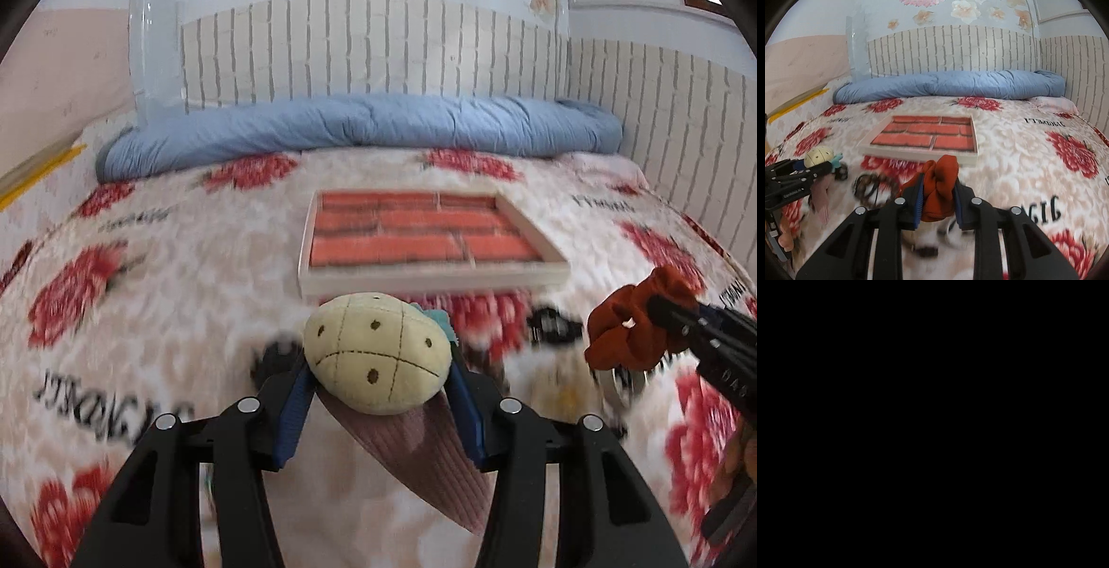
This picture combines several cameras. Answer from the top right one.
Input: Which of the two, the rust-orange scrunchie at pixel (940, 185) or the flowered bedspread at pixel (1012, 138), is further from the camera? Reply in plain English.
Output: The flowered bedspread is the more distant one.
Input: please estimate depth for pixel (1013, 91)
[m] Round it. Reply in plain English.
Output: Roughly 0.72 meters from the viewpoint.
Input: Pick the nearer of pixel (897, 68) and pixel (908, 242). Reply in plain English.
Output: Pixel (908, 242) is in front.
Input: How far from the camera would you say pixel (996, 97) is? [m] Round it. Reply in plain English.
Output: Looks like 0.77 meters.
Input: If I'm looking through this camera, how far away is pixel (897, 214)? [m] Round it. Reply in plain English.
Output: The depth is 0.06 meters.
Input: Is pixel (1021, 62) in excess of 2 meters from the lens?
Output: no
